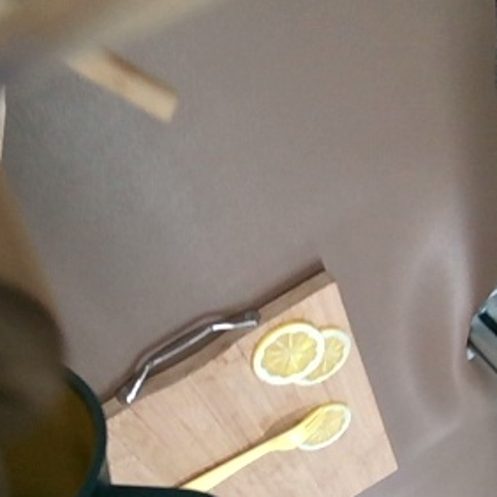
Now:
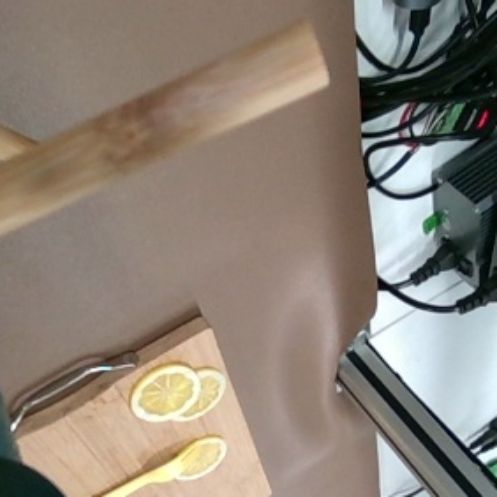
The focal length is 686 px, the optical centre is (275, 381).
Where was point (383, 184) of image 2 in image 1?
out of view
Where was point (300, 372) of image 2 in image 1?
[428, 335]
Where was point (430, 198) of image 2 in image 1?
out of view
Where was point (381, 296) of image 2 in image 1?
out of view
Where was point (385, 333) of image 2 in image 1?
out of view
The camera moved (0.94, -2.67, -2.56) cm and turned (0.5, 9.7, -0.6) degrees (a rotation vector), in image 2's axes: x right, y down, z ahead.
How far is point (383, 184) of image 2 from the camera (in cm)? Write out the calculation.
In image 1: out of view, so can't triangulate
Depth ~ 55.9 cm
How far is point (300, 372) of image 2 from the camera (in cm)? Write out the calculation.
In image 1: (428, 335)
Lens distortion: small
Without the rotation = (428, 335) rotated by (-0.5, -9.7, 0.6) degrees = (310, 343)
Parallax in y = 343 - 372 = -29 px
Pixels from centre = 343 - 381 = -38 px
Depth = (focal length * move down - pixels from centre * move ahead) / parallax = (686 * (-2.67) - (-38) * (-2.56)) / (-29) = (-1831.62 - 97.28) / (-29) = -1928.9 / (-29) = 66.5 cm
